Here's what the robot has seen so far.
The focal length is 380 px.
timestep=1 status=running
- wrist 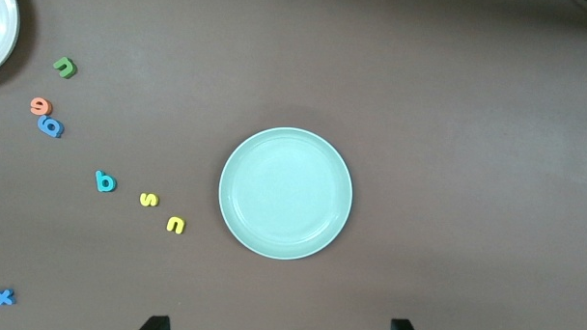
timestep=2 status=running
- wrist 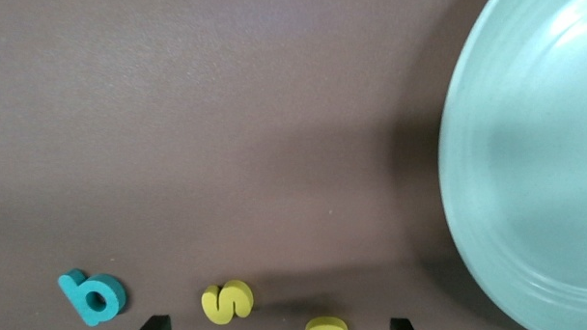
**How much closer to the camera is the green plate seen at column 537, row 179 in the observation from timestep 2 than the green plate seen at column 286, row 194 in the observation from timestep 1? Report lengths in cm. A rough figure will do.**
41 centimeters

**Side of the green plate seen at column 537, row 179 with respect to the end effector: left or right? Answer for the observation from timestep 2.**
Right

